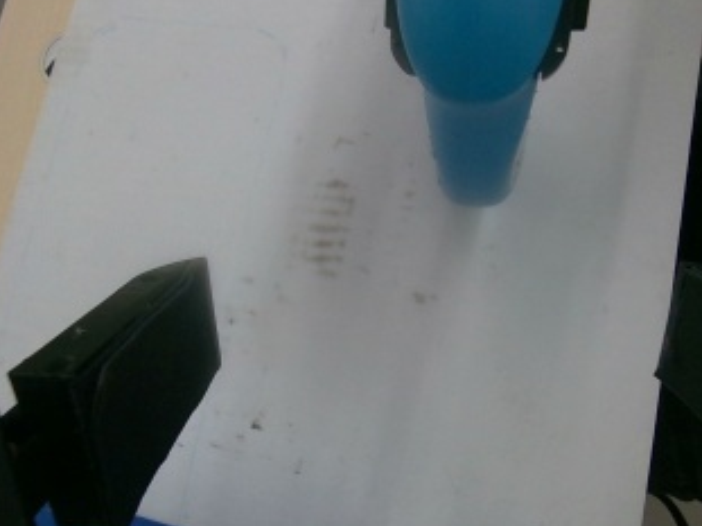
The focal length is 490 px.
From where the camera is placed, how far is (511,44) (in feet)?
0.464

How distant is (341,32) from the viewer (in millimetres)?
384

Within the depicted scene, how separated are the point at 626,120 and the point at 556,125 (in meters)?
0.048

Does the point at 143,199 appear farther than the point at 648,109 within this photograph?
Yes

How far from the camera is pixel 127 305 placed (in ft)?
0.258

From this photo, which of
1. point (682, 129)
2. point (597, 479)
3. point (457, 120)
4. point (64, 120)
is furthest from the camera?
point (64, 120)

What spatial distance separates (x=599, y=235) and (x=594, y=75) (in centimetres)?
11.8

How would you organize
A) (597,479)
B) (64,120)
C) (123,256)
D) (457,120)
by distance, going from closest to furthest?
(457,120) → (597,479) → (123,256) → (64,120)

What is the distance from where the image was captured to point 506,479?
0.309 meters

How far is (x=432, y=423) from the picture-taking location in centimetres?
32.4

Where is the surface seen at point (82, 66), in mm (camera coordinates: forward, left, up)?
(426, 224, 165)

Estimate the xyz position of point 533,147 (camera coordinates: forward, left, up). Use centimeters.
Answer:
(33.9, -13.0, 8.2)

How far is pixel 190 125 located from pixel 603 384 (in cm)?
35.8

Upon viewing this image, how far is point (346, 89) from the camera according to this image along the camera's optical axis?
14.77 inches

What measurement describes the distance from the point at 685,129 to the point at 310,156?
0.874 feet

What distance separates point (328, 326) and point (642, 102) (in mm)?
272

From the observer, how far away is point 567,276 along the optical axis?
32.1 centimetres

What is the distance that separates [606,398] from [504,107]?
229 millimetres

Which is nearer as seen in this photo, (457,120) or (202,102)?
(457,120)

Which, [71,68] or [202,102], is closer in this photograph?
[202,102]

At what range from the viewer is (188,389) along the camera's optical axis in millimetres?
87

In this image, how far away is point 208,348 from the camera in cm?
9.3

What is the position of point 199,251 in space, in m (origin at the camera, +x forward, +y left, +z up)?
(0.378, 0.112, 0.008)
